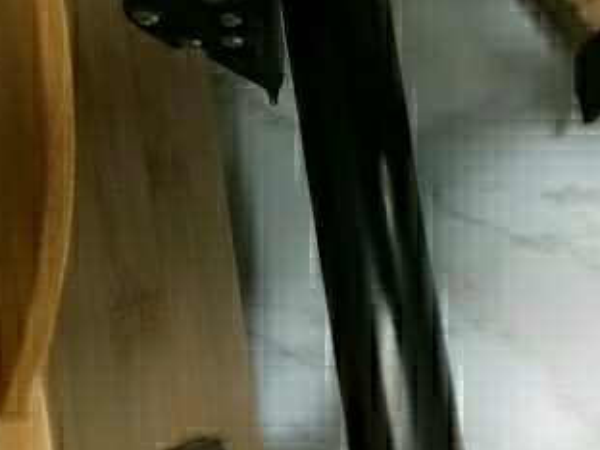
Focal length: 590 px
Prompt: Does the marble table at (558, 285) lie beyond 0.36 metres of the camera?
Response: No

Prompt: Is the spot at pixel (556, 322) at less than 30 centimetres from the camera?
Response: Yes

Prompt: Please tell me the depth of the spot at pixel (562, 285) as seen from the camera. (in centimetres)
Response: 19 centimetres from the camera.

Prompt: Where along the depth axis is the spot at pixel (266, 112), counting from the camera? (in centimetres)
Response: Roughly 21 centimetres from the viewpoint.

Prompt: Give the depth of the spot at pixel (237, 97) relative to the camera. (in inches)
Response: Around 8 inches.

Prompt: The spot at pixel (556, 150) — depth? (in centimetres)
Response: It's roughly 19 centimetres from the lens.

